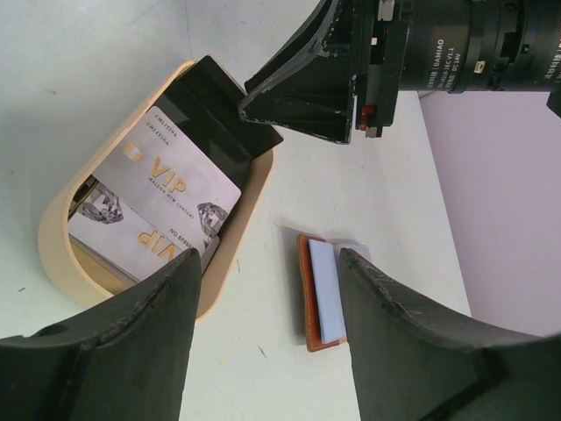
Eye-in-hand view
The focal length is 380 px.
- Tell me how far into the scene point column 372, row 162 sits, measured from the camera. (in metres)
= 0.574
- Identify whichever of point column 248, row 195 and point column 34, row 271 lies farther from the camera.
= point column 248, row 195
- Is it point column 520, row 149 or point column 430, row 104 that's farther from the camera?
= point column 430, row 104
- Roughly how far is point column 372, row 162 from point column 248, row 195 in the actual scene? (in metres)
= 0.337
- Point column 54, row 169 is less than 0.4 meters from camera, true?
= Yep.
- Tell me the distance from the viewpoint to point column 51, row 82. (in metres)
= 0.225
